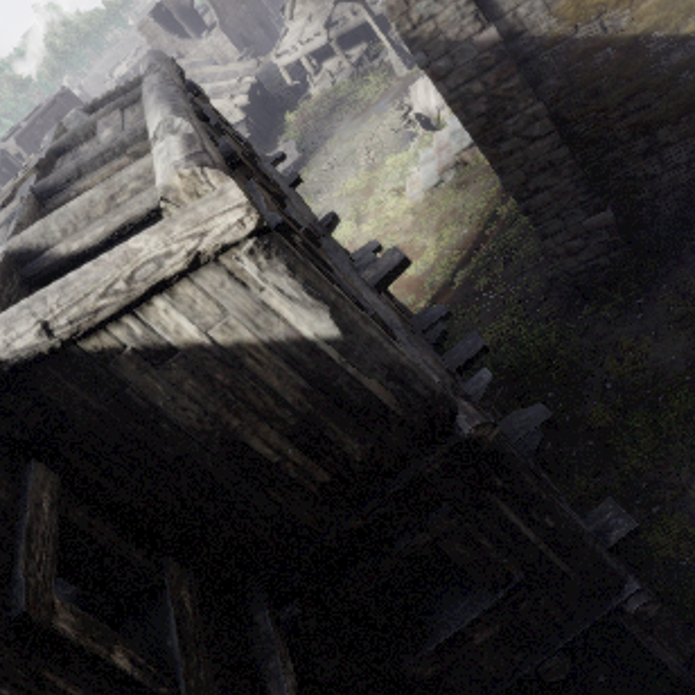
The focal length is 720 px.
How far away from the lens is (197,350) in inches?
204

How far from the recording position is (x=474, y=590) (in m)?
7.11

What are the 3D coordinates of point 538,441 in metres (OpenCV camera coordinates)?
(2.25, 1.08, 9.13)

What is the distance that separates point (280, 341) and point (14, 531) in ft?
7.09

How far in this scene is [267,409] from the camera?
550 centimetres

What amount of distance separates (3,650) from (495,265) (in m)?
16.8

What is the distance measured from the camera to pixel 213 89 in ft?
130

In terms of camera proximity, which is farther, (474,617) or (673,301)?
(673,301)

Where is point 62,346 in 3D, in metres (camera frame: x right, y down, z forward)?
(-2.02, -0.02, 4.91)

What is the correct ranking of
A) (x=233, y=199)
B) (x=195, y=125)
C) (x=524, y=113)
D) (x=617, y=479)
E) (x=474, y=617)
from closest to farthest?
(x=233, y=199) < (x=195, y=125) < (x=474, y=617) < (x=617, y=479) < (x=524, y=113)

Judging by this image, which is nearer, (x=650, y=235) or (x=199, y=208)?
(x=199, y=208)

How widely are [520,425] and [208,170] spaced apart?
19.7 feet

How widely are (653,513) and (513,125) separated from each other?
6.82 meters

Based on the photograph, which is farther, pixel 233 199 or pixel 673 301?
pixel 673 301

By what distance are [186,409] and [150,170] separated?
259cm

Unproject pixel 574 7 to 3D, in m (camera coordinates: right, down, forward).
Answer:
(3.67, -5.62, 11.90)

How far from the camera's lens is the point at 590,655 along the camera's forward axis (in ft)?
33.1

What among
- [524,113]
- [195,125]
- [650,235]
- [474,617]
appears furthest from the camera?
[650,235]

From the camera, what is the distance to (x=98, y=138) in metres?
9.54

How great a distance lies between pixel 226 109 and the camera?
126ft

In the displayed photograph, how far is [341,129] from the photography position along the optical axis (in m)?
33.0

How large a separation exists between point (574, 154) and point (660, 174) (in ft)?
5.53

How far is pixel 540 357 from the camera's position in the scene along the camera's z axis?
15.0 meters
